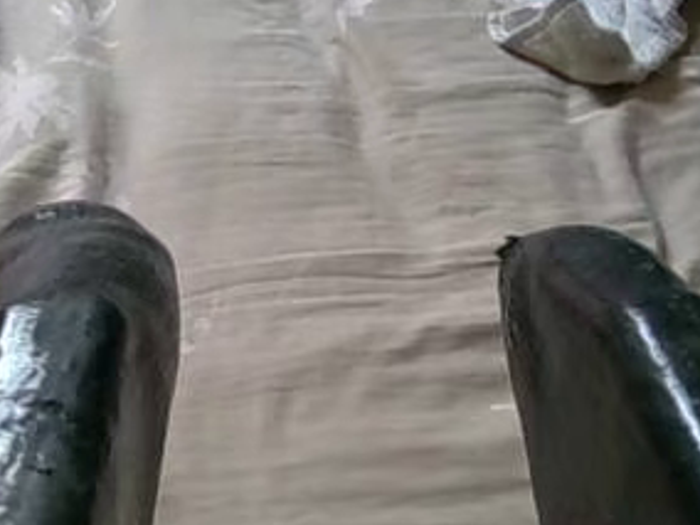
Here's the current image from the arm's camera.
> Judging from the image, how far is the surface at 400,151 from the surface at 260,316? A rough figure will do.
6 inches
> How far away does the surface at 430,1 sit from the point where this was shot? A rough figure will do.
28 inches
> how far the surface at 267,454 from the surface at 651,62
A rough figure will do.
15 inches
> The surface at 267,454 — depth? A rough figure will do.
17 inches
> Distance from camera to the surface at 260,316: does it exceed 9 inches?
yes
